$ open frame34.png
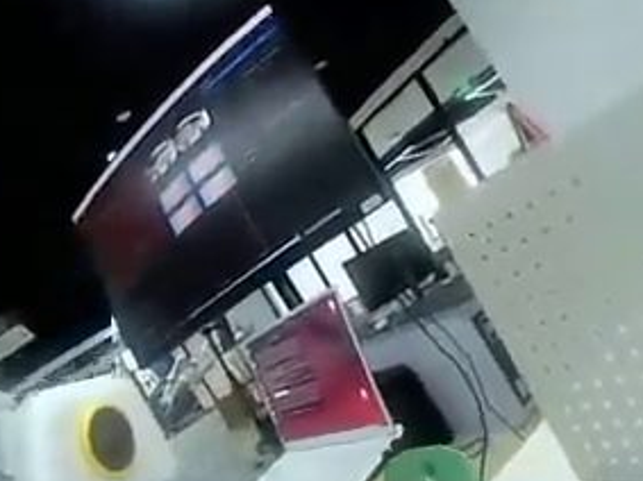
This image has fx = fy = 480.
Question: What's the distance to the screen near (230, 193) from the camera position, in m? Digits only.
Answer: 0.73

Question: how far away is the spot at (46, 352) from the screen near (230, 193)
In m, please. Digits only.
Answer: 5.51

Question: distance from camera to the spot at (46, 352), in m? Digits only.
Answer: 5.00

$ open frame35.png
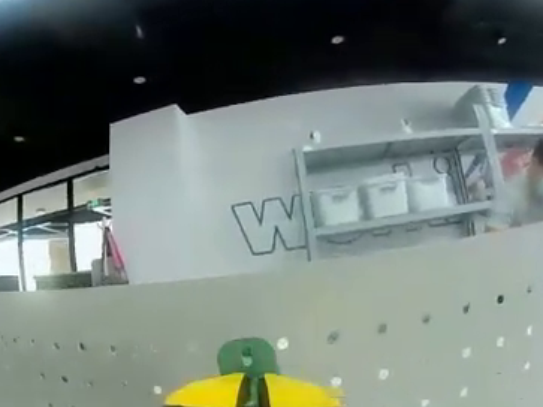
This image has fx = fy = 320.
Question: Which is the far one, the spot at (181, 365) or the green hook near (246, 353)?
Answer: spot at (181, 365)

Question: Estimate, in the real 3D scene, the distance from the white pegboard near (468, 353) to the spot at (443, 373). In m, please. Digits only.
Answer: 0.02

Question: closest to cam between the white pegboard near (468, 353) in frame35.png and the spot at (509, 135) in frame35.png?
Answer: white pegboard near (468, 353) in frame35.png

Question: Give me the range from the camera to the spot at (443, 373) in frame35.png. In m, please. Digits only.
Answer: 0.14

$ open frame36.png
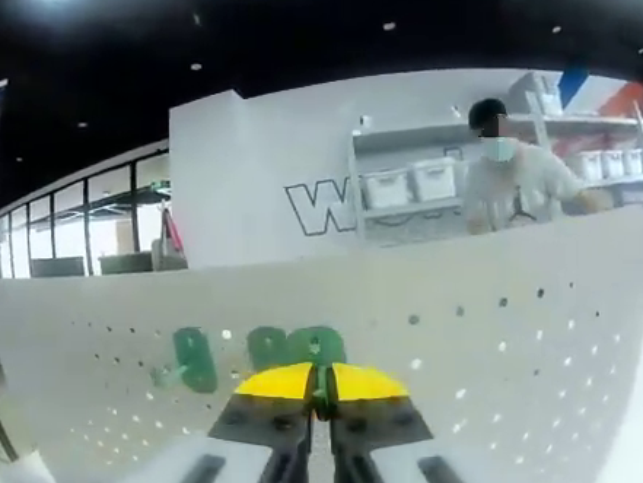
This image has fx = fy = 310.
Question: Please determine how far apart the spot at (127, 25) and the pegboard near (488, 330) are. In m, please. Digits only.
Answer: 2.47

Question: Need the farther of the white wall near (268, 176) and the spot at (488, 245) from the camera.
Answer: white wall near (268, 176)

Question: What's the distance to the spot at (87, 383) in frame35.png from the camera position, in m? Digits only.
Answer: 0.15

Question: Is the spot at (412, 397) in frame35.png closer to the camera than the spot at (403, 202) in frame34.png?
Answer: Yep

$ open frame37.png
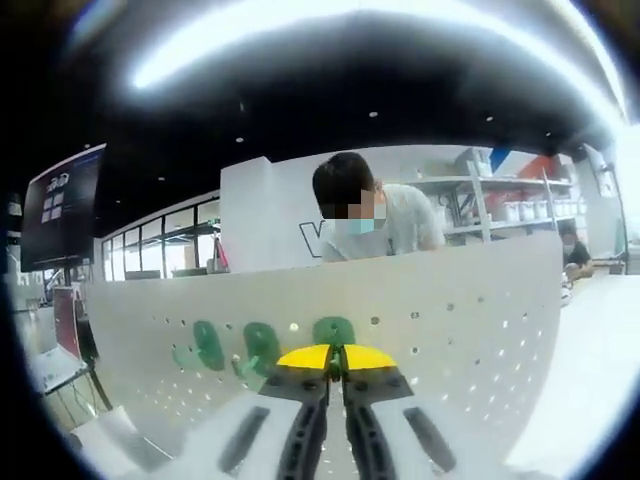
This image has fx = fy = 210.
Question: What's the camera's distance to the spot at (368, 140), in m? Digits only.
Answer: 2.54

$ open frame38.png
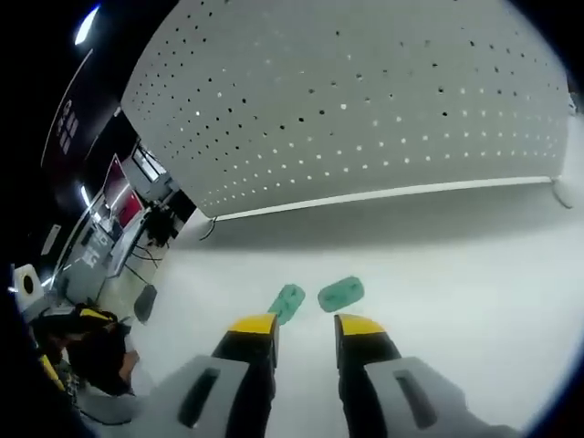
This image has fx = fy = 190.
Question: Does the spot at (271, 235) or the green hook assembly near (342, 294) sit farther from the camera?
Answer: spot at (271, 235)

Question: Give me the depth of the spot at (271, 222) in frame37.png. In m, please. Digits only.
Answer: 2.59

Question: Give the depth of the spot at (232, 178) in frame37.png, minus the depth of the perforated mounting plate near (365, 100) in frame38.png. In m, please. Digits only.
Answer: 2.47

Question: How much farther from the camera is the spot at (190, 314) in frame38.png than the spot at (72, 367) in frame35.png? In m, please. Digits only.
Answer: 0.09

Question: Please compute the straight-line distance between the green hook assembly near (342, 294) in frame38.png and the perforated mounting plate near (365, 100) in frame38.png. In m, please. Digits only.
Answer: 0.19

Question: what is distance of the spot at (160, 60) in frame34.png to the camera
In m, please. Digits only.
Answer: 2.55

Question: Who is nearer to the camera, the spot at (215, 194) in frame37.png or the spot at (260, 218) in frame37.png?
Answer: spot at (260, 218) in frame37.png

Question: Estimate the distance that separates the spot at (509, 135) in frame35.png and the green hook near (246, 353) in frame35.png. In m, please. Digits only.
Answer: 2.93

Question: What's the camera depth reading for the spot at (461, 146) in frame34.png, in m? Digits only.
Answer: 4.04

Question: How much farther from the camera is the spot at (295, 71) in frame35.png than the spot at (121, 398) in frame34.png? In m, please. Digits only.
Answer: 2.47

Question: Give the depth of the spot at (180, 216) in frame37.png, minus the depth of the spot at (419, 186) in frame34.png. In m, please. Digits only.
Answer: -1.14

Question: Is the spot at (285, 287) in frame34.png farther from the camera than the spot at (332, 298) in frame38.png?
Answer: Yep

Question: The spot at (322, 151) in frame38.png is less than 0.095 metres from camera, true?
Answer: Nope

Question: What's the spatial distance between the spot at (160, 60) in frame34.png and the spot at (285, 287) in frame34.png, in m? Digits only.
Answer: 2.21

